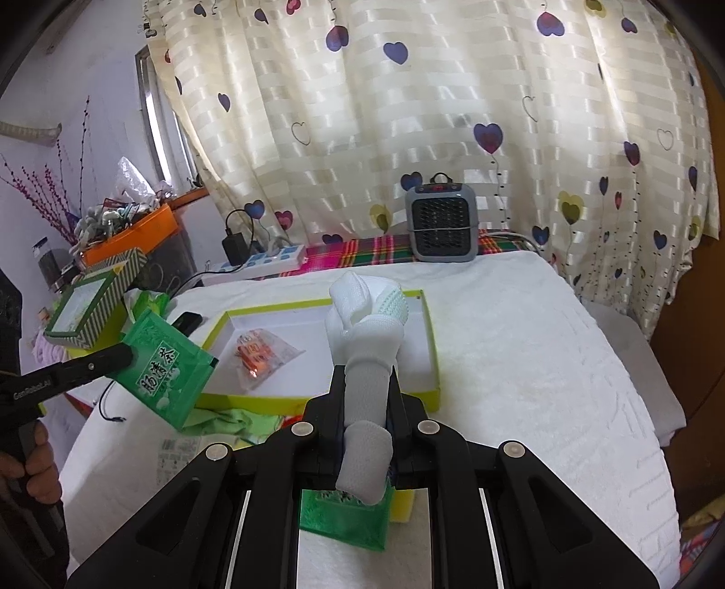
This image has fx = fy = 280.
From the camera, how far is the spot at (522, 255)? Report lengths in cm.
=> 42.4
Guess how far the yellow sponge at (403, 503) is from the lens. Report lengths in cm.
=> 15.2
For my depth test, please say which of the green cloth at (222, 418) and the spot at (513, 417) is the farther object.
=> green cloth at (222, 418)
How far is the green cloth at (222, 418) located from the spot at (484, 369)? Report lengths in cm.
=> 27.3
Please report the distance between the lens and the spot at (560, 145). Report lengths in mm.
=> 390
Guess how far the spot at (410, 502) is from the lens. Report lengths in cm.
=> 15.3
